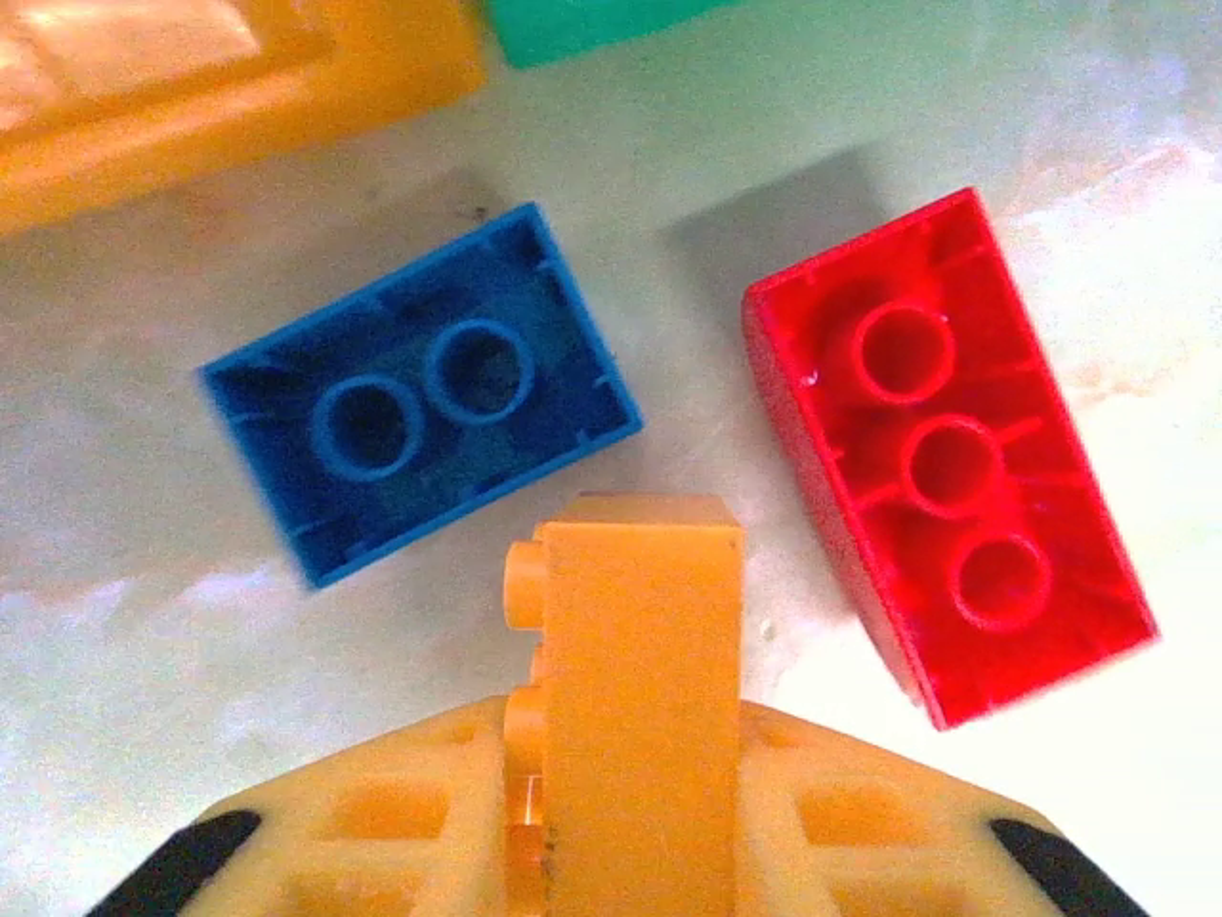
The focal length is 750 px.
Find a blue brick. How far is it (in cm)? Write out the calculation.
Position in the image: (422, 394)
Edges: (366, 287), (476, 507)
Span in the image = sqrt((476 - 366)**2 + (507 - 287)**2) = 246 px
Real span ~ 3.1 cm
Depth = focal length * real span / span in the image = 750 * 3.1 / 246 = 9.5 cm
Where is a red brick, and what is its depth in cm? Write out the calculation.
Position in the image: (946, 449)
Edges: (847, 242), (1036, 691)
Span in the image = sqrt((1036 - 847)**2 + (691 - 242)**2) = 487 px
Real span ~ 6.3 cm
Depth = focal length * real span / span in the image = 750 * 6.3 / 487 = 9.7 cm
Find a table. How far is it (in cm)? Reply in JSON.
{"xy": [153, 631], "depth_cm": 11.8}
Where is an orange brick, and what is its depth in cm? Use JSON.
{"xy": [640, 648], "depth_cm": 7.3}
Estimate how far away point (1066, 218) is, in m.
0.12
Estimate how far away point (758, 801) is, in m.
0.07
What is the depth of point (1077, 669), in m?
0.10
